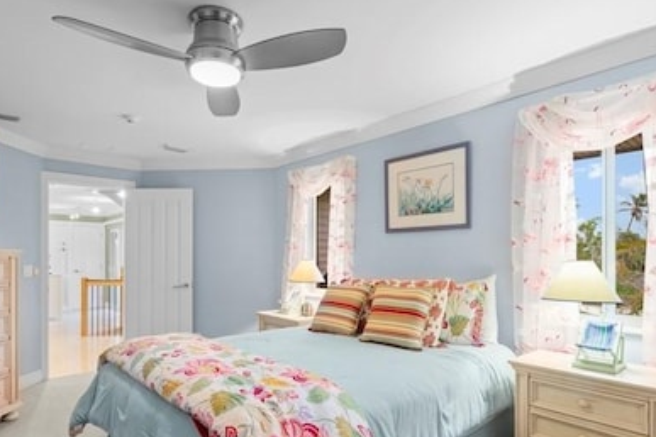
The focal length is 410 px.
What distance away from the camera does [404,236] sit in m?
3.48

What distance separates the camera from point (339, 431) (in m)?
1.34

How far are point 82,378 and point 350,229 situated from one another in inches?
126

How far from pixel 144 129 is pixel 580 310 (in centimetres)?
370

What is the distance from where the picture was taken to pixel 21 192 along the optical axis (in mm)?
3886

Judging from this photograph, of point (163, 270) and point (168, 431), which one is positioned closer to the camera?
point (168, 431)

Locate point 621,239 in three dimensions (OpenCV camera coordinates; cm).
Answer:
(169, 15, 249)

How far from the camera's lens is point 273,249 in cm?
484

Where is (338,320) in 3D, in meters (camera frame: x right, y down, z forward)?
(0.06, 0.75, 2.85)

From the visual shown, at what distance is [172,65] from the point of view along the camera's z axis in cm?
259

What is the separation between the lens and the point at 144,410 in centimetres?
167

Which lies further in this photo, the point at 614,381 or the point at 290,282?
the point at 290,282

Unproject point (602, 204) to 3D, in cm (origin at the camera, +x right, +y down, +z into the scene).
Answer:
(163, -6, 258)

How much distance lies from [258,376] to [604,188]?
2.30 metres

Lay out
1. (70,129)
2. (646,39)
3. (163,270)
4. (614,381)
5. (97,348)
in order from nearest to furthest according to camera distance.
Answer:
(614,381) → (646,39) → (70,129) → (163,270) → (97,348)

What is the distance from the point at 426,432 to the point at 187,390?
41.6 inches

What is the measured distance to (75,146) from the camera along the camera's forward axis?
4.28 m

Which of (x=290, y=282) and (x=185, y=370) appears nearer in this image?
(x=185, y=370)

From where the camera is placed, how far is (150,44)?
180 centimetres

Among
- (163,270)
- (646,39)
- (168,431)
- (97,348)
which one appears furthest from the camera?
(97,348)

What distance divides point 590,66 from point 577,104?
0.21 metres

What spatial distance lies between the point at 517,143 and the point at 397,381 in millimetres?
1805

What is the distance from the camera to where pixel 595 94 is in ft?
8.29
